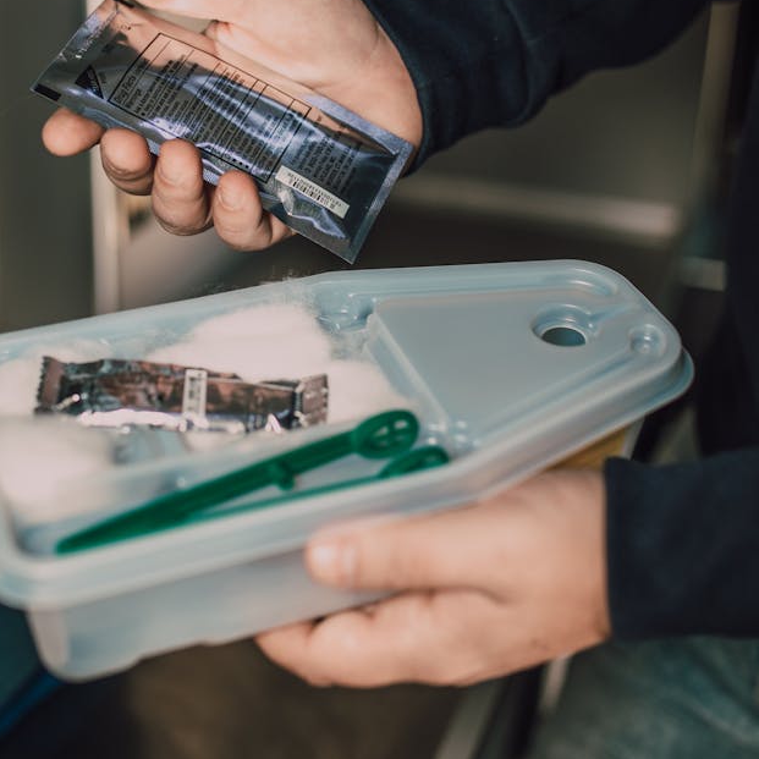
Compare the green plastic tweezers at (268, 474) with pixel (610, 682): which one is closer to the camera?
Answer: the green plastic tweezers at (268, 474)
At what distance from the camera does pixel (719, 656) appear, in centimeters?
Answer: 93.0 centimeters
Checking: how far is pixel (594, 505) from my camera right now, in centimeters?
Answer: 60.1 centimeters
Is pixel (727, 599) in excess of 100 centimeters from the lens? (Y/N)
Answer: N
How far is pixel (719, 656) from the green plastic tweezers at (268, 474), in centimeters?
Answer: 47.7 centimeters
